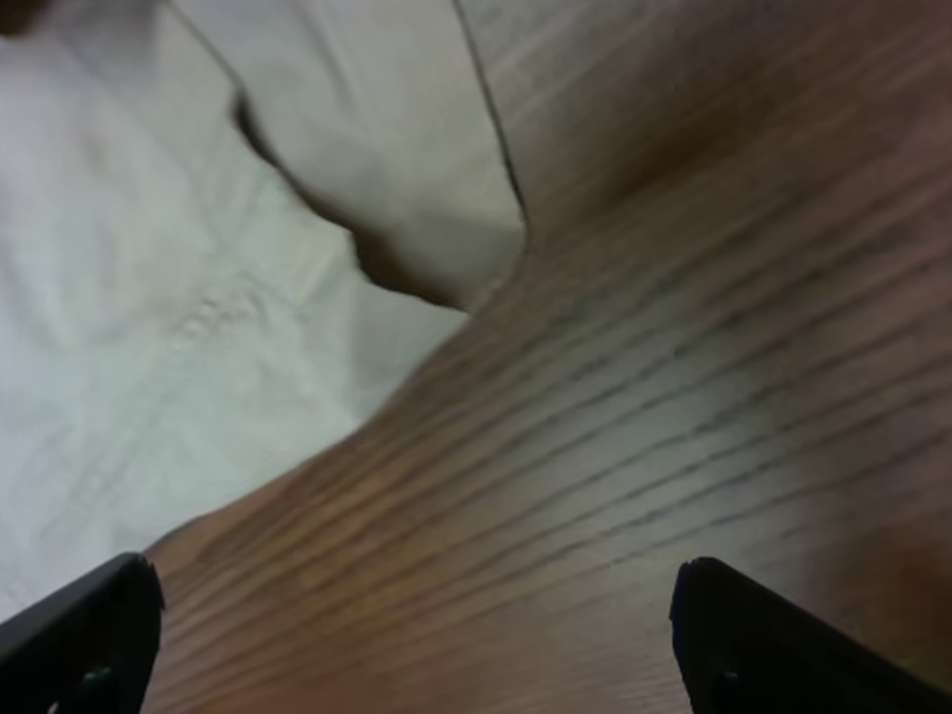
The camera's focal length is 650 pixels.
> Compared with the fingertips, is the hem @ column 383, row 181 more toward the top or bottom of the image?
top
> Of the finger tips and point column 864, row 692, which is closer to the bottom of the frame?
point column 864, row 692
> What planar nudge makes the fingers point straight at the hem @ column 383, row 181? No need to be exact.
8 millimeters left; 44 millimeters up
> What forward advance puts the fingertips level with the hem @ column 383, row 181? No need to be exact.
88 millimeters
